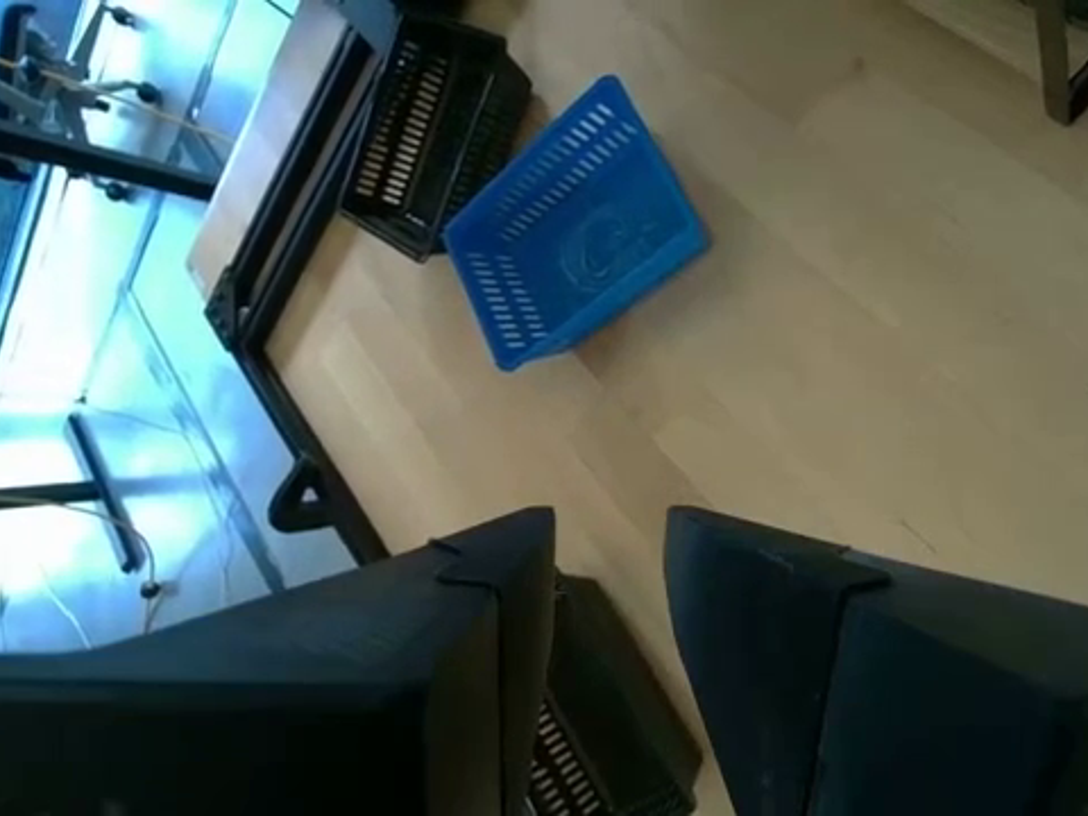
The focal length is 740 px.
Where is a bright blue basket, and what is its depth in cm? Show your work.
Pixel: (576, 230)
Endpoints: (514, 162), (620, 308)
Span in the image = √((620 - 514)² + (308 - 162)²) = 180 px
Physical span ≈ 11.8 cm
Depth = focal length · physical span / span in the image = 740 · 11.8 / 180 = 48.5 cm
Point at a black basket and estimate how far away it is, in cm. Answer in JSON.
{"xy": [440, 128], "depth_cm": 57.3}
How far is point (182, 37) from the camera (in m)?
2.770
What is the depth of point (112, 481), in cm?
316.7
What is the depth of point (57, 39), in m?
3.048
